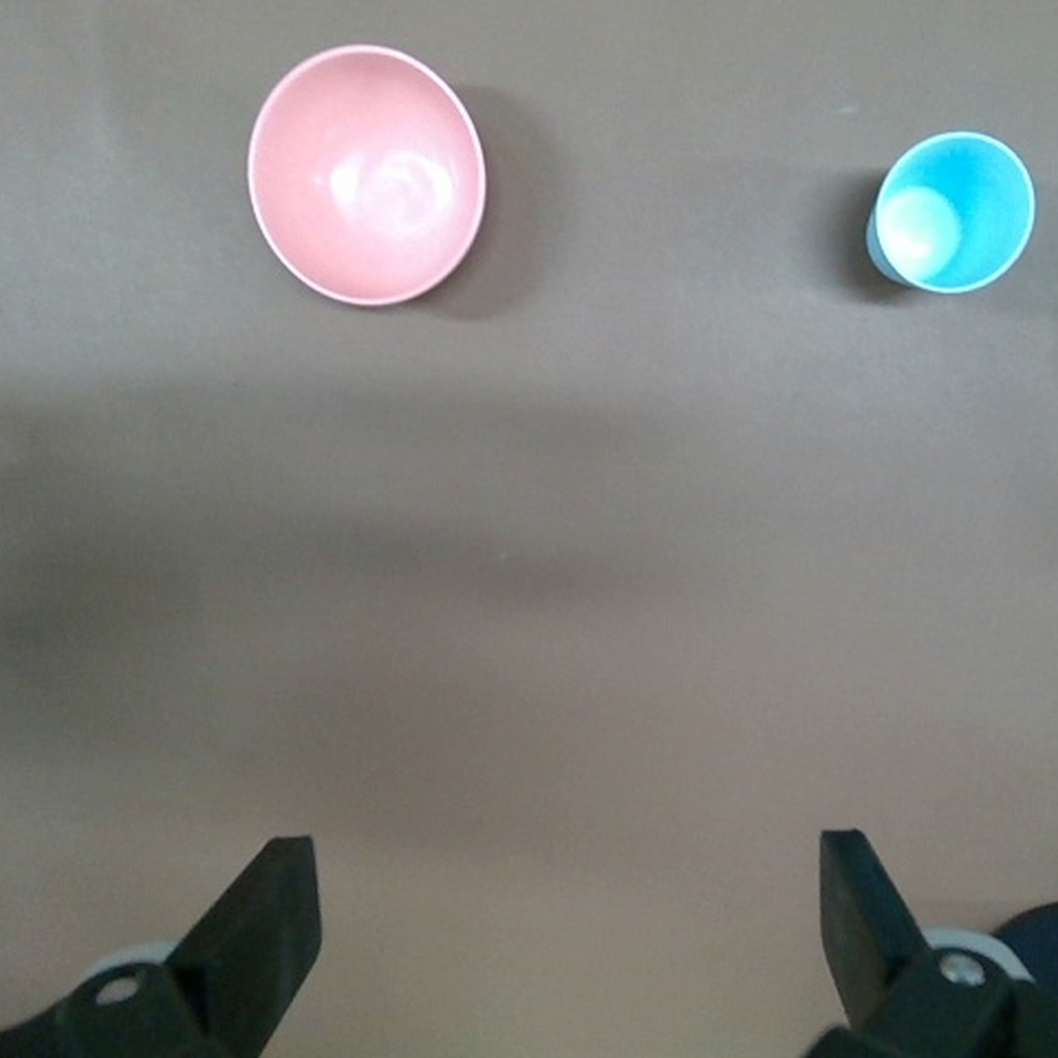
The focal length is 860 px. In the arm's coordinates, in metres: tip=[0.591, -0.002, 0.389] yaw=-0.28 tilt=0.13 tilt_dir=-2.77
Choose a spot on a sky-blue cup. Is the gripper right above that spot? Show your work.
Sky-blue cup: pixel (955, 210)
Spot straight below the gripper: (670, 506)
Error right in the picture ~ 0.164 m
Error up in the picture ~ 0.174 m
Picture right, in the arm's axes = (cos(yaw), sin(yaw)) = (cos(-0.28), sin(-0.28)) = (0.961, -0.276)
Picture up, in the arm's axes = (-sin(yaw), cos(yaw)) = (0.276, 0.961)
Move = error right * picture right + error up * picture up = 0.164 * (0.961, -0.276) + 0.174 * (0.276, 0.961) = (0.206, 0.122) m
Target = tip + move = (0.591, -0.002) + (0.206, 0.122) = (0.797, 0.120) m
Distance to move = sqrt(0.206**2 + 0.122**2) = 0.239 m
Lined up (within 0.02 m)? 0.239 >= 0.02, so no
